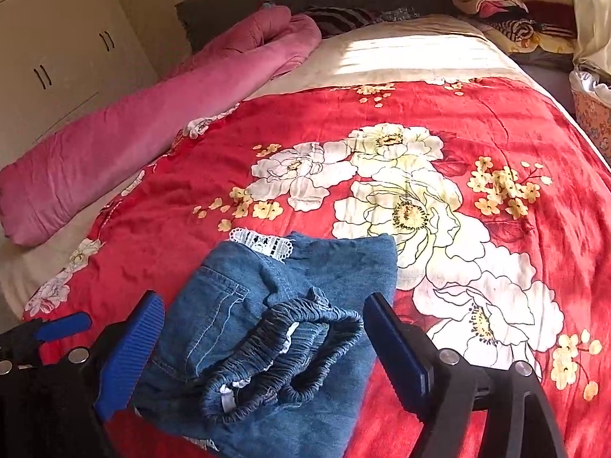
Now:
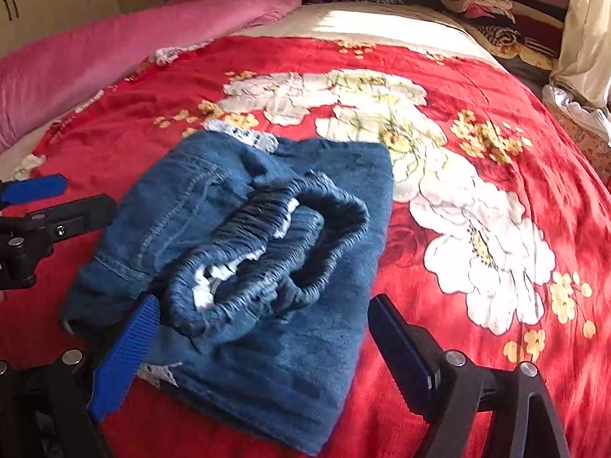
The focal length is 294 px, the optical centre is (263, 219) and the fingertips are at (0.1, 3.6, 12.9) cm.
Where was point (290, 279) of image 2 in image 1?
[291, 386]
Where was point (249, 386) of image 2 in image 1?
[267, 453]
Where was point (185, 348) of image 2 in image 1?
[221, 429]
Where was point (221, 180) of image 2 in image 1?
[242, 300]
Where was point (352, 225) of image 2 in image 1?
[349, 332]
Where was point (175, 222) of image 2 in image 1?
[208, 338]
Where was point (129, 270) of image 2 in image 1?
[178, 374]
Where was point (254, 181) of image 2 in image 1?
[268, 300]
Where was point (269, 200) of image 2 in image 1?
[271, 329]
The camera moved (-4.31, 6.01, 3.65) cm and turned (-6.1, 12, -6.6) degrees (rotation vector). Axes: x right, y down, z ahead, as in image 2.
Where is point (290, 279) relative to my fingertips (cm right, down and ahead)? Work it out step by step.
In image 1: (291, 386)
Lens distortion: noticeable, but triangulation still works here
With the camera's turn undone = (291, 386) rotated by (6.1, -12, 6.6) degrees = (213, 347)
Disparity in x = 213 - 290 = -77 px
Pixels from centre = 213 - 263 = -50 px
Depth = (focal length * move right - pixels from centre * move ahead) / disparity = (294 * (-4.31) - (-50) * 3.65) / (-77) = (-1267.14 - (-182.5)) / (-77) = -1084.64 / (-77) = 14.1 cm
Right of the camera = (x - centre x) * depth / focal length = (290 - 263) * 14.1 / 294 = 1.3 cm
Down from the camera = (y - centre y) * depth / focal length = (279 - 219) * 14.1 / 294 = 2.9 cm
From the fingertips = (right, down, depth) - fingertips = (1.3, 2.9, 14.1) - (0.1, 3.6, 12.9) = (1.2, -0.7, 1.2) cm
Between the fingers? maybe
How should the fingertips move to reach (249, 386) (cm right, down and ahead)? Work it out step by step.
In image 1: (267, 453)
Lens distortion: too large to triangulate
Depth: about 13.7 cm
Right of the camera: about -0.7 cm
Down from the camera: about 8.8 cm
From the fingertips = (right, down, depth) - fingertips = (-0.7, 8.8, 13.7) - (0.1, 3.6, 12.9) = (-0.8, 5.2, 0.8) cm
Between the fingers? no
